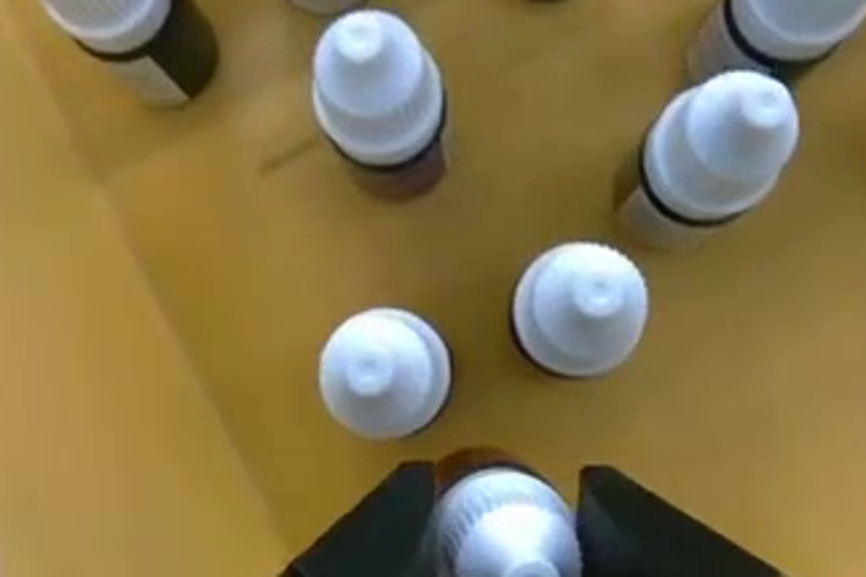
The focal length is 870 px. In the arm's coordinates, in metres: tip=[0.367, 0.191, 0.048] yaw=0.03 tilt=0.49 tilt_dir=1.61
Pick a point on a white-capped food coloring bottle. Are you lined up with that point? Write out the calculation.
White-capped food coloring bottle: at (505, 543)
Going straight down, the gripper lands at: (521, 510)
Error right in the picture ≈ -0.002 m
Error up in the picture ≈ -0.003 m
Picture right, in the arm's axes = (cos(yaw), sin(yaw)) = (cos(0.03), sin(0.03)) = (1.000, 0.030)
Picture up, in the arm's axes = (-sin(yaw), cos(yaw)) = (-0.030, 1.000)
Move = error right * picture right + error up * picture up = -0.002 * (1.000, 0.030) + (-0.003) * (-0.030, 1.000) = (-0.002, -0.003) m
New position = tip + move = (0.367, 0.191) + (-0.002, -0.003) = (0.365, 0.188) m
Length of the move = sqrt((-0.002)^2 + (-0.003)^2) = 0.004 m
Lined up (within 0.02 m)? 0.004 < 0.02, so yes
